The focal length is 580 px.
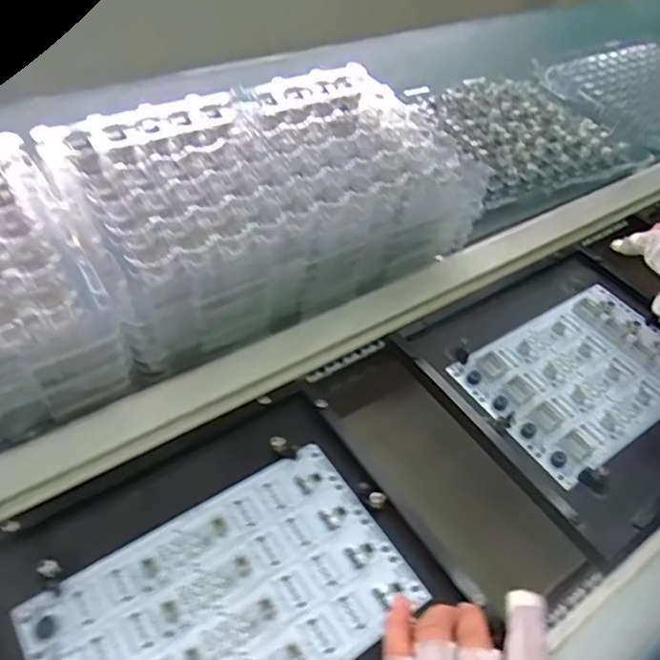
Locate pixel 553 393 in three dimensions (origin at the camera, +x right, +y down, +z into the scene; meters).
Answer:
(0.186, 0.053, 0.484)

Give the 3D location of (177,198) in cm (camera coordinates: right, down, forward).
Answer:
(-12.2, -10.5, 46.5)

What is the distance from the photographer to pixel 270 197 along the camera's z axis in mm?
481

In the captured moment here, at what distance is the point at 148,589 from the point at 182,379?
0.156 metres

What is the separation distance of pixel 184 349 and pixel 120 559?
0.153 m

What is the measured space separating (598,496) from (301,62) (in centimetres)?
65.5

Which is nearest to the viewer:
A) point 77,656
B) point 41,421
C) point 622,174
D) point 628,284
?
point 77,656

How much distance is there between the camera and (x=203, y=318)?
42.2cm

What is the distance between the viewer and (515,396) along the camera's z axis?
1.550ft

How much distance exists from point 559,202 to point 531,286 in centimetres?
15.8

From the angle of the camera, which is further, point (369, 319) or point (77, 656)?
point (369, 319)

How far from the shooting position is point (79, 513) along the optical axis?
1.239ft

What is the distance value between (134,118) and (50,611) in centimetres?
38.8

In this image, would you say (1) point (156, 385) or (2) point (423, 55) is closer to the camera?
(1) point (156, 385)

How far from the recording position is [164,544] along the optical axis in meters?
0.371

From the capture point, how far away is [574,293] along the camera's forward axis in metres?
0.587

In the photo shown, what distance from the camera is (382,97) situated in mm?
587

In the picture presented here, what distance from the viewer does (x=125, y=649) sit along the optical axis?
32.9cm

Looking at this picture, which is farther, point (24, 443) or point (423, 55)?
point (423, 55)

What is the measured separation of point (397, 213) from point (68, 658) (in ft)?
1.254

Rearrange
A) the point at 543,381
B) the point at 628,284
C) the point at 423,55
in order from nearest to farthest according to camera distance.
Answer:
the point at 543,381
the point at 628,284
the point at 423,55

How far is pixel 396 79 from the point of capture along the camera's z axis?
1059 mm

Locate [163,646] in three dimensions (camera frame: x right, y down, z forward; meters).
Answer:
(-0.095, 0.180, 0.331)
